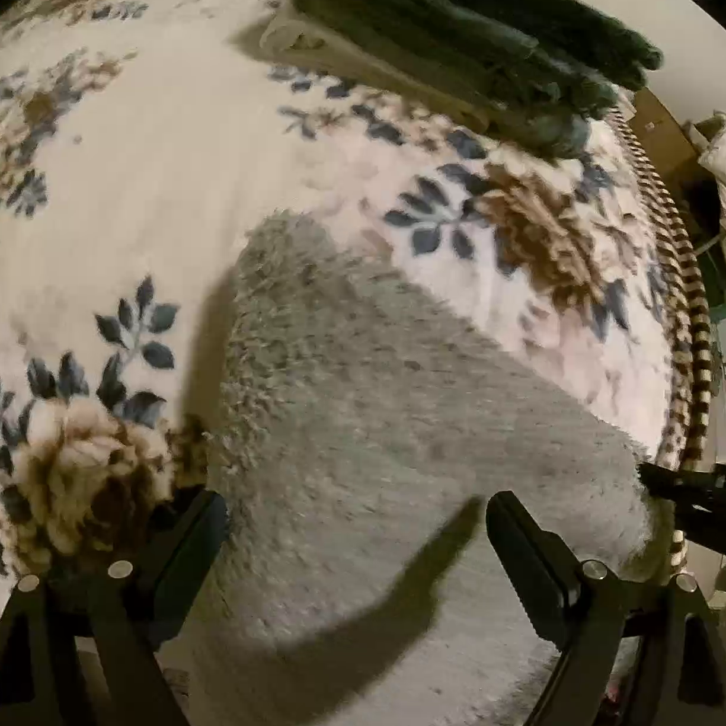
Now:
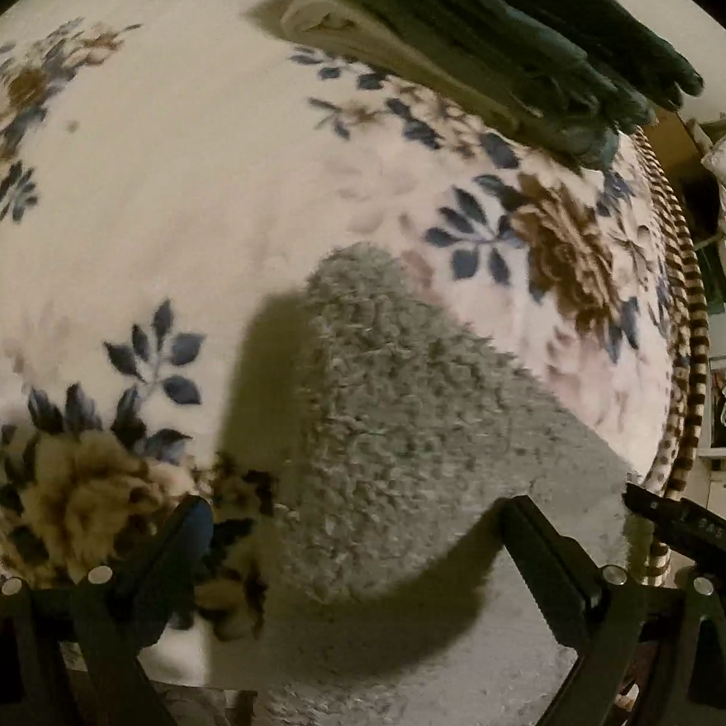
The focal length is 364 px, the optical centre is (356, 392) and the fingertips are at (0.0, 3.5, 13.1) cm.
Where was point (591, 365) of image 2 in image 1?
[574, 342]
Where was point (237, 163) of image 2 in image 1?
[214, 162]
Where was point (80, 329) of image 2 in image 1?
[75, 304]
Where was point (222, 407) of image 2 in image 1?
[192, 371]
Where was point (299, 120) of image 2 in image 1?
[270, 126]
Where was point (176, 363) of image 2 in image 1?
[154, 331]
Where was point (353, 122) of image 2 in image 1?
[319, 126]
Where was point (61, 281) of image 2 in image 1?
[61, 262]
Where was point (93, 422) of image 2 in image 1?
[81, 388]
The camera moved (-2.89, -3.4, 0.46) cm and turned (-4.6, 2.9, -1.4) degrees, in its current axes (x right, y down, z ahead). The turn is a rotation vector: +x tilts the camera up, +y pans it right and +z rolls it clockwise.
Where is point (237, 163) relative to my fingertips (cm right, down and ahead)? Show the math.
Match in image 1: (214, 162)
Lens distortion: too large to triangulate
Depth by eye ~ 15.5 cm
Right of the camera ~ -6.2 cm
Down from the camera ~ -11.9 cm
Offset = (right, down, depth) - fingertips = (-6.2, -11.9, 15.5) - (0.0, 3.5, 13.1) = (-6.2, -15.4, 2.4) cm
Between the fingers? no
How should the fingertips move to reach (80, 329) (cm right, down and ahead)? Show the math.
Match in image 1: (75, 304)
Lens distortion: too large to triangulate
Depth by eye ~ 12.7 cm
Right of the camera ~ -12.4 cm
Down from the camera ~ -2.8 cm
Offset = (right, down, depth) - fingertips = (-12.4, -2.8, 12.7) - (0.0, 3.5, 13.1) = (-12.4, -6.3, -0.4) cm
Between the fingers? no
